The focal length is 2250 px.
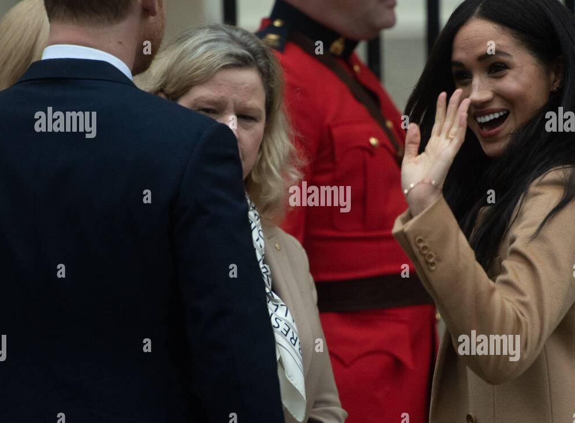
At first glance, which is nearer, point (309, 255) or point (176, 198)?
point (176, 198)

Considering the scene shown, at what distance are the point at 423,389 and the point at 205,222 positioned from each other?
2.92 m

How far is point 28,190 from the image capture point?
3.63 m

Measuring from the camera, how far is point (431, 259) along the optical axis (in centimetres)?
400

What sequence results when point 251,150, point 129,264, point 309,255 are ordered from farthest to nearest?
point 309,255 > point 251,150 > point 129,264

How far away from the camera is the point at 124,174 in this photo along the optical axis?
3598mm

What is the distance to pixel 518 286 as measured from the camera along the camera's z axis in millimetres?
4064

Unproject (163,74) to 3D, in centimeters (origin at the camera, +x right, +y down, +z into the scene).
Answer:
(-27, -30, 498)

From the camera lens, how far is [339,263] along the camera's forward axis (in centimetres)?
638

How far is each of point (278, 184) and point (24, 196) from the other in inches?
63.3

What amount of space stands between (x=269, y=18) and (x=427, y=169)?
3009 millimetres

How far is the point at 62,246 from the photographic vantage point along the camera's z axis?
3.60 metres

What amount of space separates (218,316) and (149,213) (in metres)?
0.20

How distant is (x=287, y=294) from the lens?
191 inches

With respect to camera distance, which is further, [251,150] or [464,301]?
[251,150]

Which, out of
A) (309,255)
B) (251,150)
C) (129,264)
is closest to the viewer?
(129,264)

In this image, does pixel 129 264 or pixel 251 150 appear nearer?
pixel 129 264

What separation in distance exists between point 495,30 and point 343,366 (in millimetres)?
1795

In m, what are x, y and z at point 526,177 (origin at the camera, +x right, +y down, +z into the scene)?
(0.47, -0.07, 4.39)

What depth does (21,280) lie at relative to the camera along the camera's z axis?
143 inches

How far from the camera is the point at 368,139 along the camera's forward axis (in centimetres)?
655

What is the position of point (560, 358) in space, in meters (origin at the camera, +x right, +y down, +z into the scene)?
(0.51, 0.28, 4.20)

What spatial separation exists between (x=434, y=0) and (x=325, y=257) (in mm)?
1617
